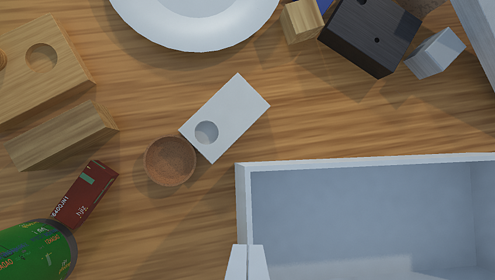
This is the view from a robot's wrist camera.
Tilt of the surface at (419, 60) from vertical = 0°
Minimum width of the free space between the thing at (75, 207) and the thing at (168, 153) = 2.7 cm
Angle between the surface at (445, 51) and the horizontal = 0°
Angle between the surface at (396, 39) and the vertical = 90°
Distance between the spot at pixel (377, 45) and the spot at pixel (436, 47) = 5.9 cm
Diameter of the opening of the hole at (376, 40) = 0.5 cm
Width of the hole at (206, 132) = 2.3 cm
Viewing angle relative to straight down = 7°
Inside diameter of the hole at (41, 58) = 2.8 cm
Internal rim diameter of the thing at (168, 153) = 4.7 cm
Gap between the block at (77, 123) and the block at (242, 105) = 6.0 cm
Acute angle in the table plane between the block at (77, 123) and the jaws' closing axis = 31°
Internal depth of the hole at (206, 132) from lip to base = 0.9 cm
